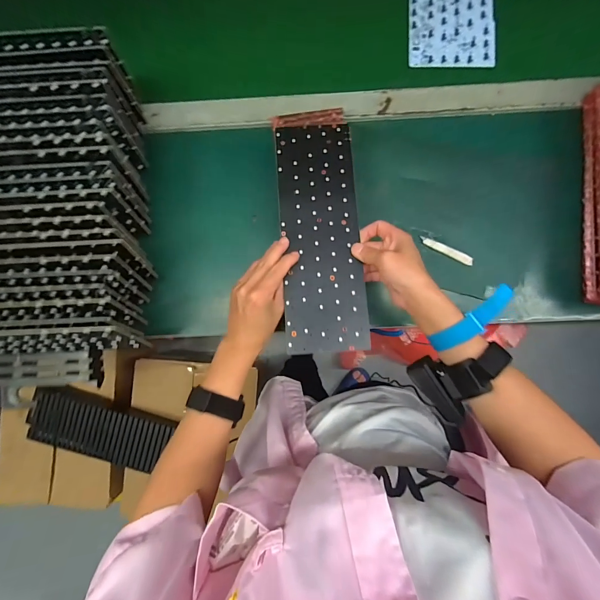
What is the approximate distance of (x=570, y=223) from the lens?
1.529 ft

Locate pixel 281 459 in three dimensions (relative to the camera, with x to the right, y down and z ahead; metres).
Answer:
(-0.020, 0.171, 0.350)

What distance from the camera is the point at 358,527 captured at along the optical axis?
19.1 cm

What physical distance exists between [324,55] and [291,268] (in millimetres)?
532

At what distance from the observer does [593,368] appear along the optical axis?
59.67 inches

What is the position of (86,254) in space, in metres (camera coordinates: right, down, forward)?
(-0.250, -0.053, 0.381)

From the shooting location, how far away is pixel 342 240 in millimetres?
386

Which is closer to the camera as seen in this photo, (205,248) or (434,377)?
(434,377)

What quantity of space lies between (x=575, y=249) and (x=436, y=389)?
321 millimetres

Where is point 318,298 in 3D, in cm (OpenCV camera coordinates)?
(2.1, -0.2, 37.5)

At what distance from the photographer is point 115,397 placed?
97.2 cm

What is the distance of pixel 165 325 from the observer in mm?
475

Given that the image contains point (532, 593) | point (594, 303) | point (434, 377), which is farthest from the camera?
point (594, 303)

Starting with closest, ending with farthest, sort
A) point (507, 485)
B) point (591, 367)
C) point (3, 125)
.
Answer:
point (507, 485) < point (3, 125) < point (591, 367)

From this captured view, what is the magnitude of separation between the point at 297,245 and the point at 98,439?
94.7 centimetres

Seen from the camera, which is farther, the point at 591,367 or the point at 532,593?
the point at 591,367

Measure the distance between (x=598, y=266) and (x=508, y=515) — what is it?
41.4 centimetres

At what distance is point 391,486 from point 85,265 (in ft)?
1.258

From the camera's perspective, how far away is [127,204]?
0.396 meters

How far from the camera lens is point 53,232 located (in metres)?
0.384

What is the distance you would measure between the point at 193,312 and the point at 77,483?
937 mm

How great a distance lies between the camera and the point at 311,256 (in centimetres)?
38.2

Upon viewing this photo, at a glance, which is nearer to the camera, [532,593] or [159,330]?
[532,593]
